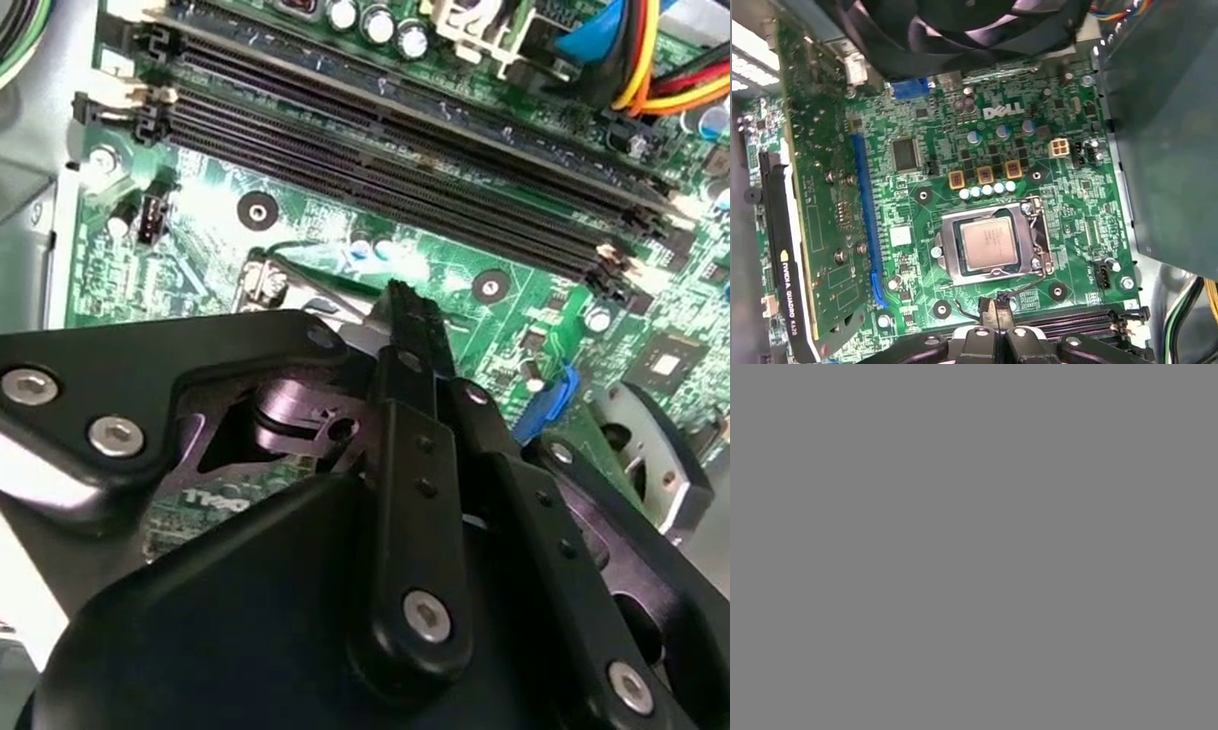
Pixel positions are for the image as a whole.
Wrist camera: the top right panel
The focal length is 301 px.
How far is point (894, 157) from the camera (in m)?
0.200
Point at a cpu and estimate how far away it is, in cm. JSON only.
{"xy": [990, 247], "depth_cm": 18.9}
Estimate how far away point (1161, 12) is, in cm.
13.4
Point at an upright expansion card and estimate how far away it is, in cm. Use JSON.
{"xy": [815, 190], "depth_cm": 14.2}
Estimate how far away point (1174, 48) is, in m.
0.129
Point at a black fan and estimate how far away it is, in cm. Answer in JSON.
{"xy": [960, 30], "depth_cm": 11.9}
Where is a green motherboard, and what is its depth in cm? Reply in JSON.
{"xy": [1066, 197], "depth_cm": 19.4}
